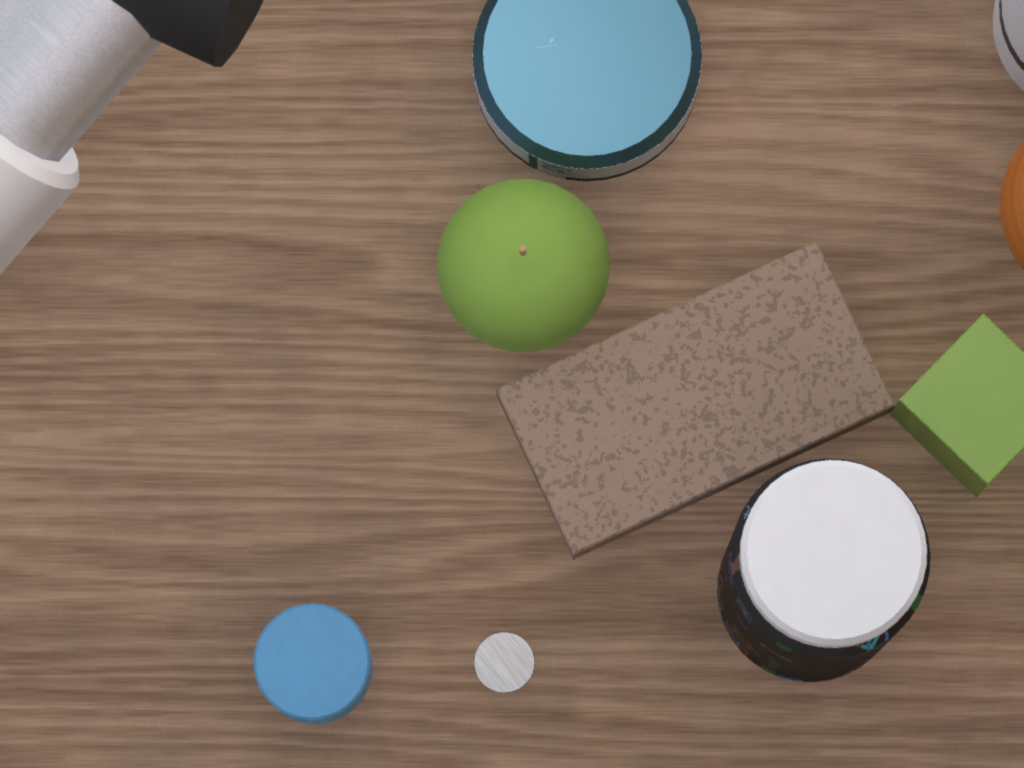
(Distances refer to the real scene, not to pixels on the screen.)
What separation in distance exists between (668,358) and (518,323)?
63 millimetres

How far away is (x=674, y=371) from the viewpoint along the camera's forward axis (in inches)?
64.23

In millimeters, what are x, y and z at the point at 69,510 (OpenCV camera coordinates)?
(-165, 47, 1648)

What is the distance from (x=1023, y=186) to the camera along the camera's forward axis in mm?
1605

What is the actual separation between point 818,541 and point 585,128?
0.712 feet

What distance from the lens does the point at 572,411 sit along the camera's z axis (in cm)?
163.0

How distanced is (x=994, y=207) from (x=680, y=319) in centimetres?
12.9

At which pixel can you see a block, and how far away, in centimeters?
(970, 406), 160.5 centimeters

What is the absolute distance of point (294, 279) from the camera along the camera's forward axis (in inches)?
65.30

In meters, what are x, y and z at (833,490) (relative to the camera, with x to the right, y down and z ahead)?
(0.108, 0.036, 1.492)

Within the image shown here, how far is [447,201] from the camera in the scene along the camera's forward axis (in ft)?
5.45

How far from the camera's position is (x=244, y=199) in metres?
1.66

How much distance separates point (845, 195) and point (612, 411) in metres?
0.12

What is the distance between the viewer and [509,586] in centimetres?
164.3

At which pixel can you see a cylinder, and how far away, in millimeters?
(313, 663), 1611 millimeters

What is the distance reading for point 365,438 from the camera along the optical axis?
1.65m
